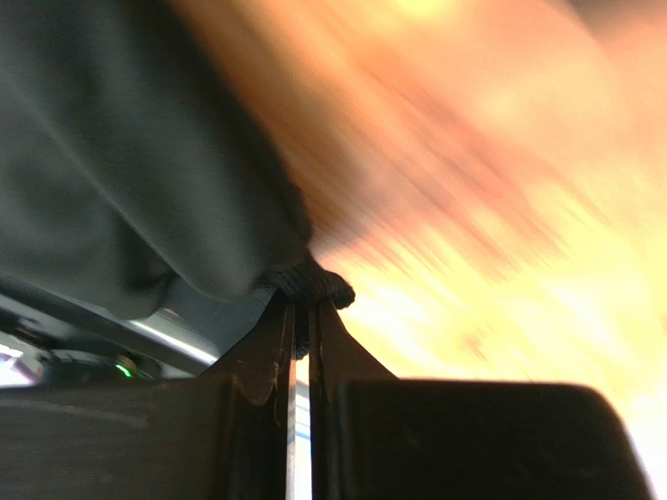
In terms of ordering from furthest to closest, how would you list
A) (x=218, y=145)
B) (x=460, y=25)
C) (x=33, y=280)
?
(x=33, y=280)
(x=218, y=145)
(x=460, y=25)

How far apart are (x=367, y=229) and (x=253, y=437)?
4.33 inches

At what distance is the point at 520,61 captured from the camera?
10.0 centimetres

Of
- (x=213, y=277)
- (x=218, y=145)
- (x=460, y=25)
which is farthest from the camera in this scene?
(x=213, y=277)

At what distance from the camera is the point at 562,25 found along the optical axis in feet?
0.31

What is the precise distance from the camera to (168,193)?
12.6cm

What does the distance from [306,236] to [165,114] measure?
0.06 metres

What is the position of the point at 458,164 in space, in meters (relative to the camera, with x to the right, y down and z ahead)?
(0.034, -0.024, 0.126)

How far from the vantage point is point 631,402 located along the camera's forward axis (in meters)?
0.27

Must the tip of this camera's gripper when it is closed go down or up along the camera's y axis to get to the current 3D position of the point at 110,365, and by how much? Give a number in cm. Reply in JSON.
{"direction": "down", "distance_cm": 4.4}

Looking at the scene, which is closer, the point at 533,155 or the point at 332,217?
the point at 533,155

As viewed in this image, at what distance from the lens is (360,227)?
0.15 meters

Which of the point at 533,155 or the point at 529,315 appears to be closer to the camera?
the point at 533,155

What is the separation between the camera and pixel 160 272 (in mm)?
179

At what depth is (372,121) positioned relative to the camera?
0.12 m

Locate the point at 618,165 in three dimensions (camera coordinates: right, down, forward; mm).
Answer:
(76, -22, 123)

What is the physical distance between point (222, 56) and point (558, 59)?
7.5cm

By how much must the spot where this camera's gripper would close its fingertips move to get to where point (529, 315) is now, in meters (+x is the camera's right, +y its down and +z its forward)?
(0.092, 0.011, 0.044)

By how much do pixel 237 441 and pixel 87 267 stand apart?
15.7 cm

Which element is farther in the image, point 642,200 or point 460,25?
point 642,200

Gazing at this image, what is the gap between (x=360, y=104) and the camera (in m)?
0.11

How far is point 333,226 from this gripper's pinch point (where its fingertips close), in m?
0.03

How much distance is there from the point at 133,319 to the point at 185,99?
130 millimetres

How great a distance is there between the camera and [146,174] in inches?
4.83

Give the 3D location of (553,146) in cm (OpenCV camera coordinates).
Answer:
(5.7, -2.7, 11.9)

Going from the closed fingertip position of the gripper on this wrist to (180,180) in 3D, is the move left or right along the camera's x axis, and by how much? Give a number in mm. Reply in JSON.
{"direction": "left", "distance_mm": 33}

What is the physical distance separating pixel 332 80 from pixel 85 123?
6.5 cm
